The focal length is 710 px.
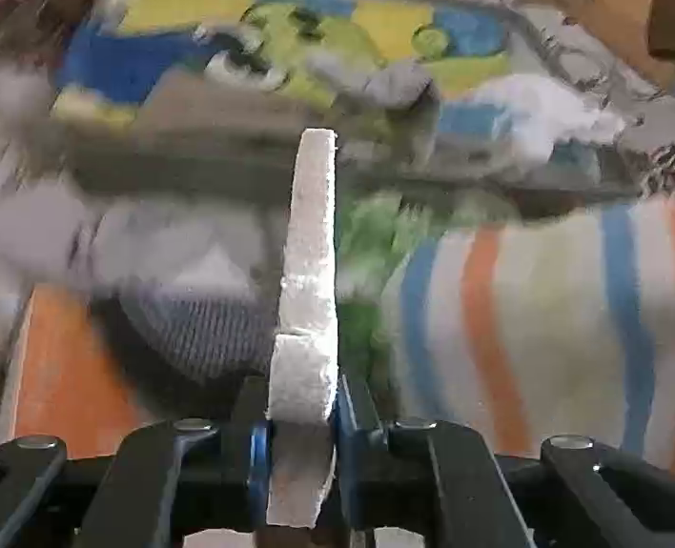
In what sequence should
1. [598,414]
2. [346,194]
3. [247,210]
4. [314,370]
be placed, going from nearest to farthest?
1. [314,370]
2. [598,414]
3. [346,194]
4. [247,210]

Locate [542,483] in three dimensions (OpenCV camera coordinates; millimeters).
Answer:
(27, 28, 90)

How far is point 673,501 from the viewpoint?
0.081m

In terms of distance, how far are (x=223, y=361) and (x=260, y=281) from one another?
0.382 feet

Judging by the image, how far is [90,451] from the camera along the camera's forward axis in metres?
0.200

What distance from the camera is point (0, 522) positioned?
0.231 feet

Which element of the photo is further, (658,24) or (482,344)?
(658,24)

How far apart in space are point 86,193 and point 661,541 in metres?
0.343

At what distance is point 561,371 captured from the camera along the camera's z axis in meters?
0.228

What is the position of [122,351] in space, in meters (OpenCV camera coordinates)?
(-0.071, 0.026, 0.230)

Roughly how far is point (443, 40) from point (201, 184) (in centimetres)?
30.4

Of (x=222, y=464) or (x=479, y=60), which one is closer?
(x=222, y=464)

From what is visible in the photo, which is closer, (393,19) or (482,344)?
(482,344)

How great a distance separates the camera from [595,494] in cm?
8.1

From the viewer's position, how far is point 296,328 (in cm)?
13.0

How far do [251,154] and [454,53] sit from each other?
28.0 centimetres

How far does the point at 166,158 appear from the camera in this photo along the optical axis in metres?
0.362

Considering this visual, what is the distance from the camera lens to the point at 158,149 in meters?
0.357

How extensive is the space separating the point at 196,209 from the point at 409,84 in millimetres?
136

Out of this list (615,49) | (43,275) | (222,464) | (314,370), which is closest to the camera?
(222,464)

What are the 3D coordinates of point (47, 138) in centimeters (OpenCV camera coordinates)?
(-16.5, -7.6, 37.8)

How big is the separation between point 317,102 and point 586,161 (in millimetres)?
181

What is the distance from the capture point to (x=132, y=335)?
0.756 ft
